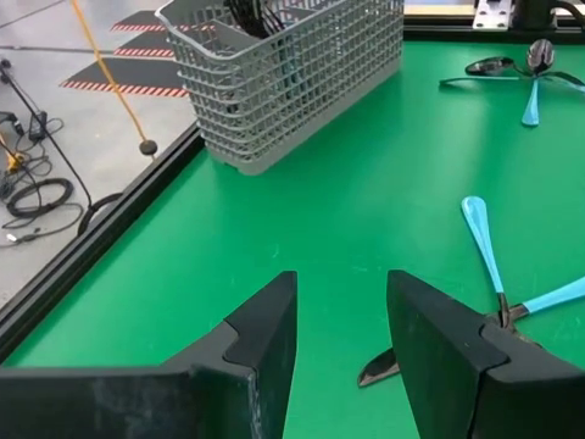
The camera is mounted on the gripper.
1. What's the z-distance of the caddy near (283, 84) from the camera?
Depth: 41.7 centimeters.
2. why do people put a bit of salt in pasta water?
it seasons the pasta from the inside as it cooks.
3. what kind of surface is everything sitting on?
it's all on a smooth green tabletop with a black edge.
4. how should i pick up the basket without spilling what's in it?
grip both ends and keep it level
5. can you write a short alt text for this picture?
a robot gripper reaches over a green table with scattered utensils and a grey plastic basket.
